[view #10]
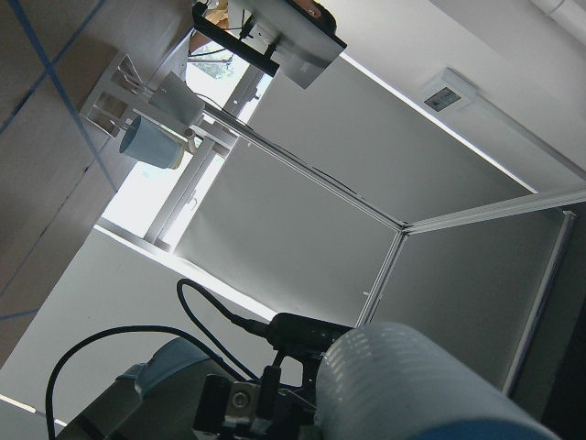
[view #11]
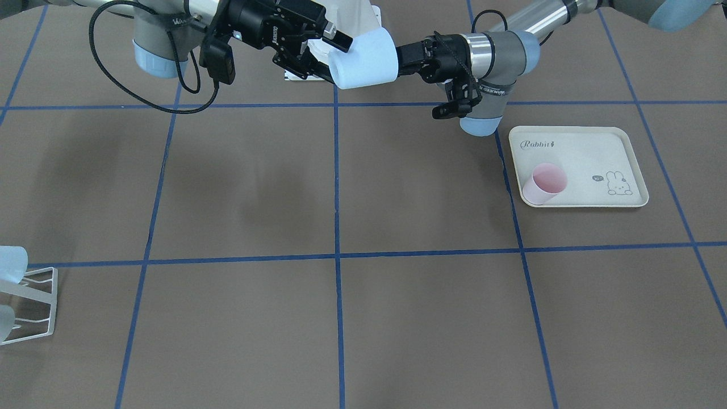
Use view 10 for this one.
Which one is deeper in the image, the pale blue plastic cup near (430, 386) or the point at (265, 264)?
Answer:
point at (265, 264)
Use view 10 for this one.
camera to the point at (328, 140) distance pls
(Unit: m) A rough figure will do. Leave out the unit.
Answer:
2.8
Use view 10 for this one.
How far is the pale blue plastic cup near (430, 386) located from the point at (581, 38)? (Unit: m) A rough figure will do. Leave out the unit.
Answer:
2.8
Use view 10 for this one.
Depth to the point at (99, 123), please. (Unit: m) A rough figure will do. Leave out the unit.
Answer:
0.8
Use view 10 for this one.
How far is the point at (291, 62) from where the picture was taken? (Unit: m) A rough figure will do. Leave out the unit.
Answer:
1.3
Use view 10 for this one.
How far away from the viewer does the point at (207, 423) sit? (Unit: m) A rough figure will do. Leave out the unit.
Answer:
0.2
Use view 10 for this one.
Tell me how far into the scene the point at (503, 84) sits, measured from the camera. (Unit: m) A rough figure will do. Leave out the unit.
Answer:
2.4
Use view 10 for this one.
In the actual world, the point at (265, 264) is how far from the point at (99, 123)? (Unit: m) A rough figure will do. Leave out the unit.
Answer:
1.8
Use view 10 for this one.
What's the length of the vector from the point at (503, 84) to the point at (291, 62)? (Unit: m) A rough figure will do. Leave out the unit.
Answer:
1.7
